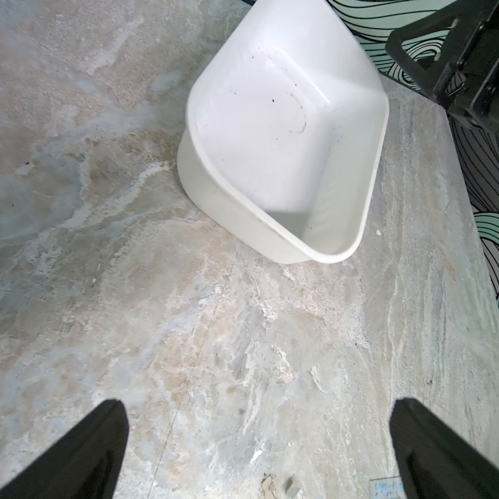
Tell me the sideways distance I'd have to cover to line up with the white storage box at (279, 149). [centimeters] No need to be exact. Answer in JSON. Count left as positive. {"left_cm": -2}
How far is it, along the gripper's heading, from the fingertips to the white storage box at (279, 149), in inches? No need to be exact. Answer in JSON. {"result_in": 10}
